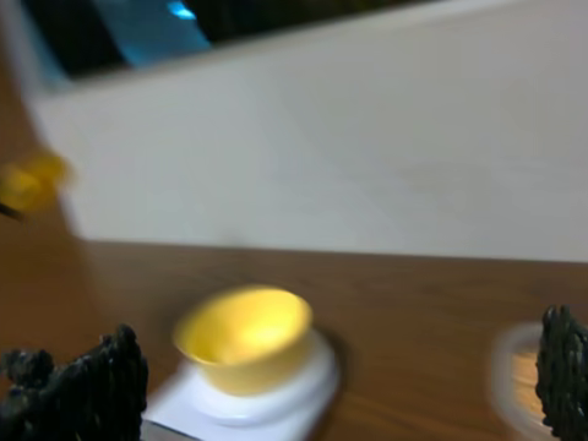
- width (the pale yellow-green bowl) (inches): 4.3
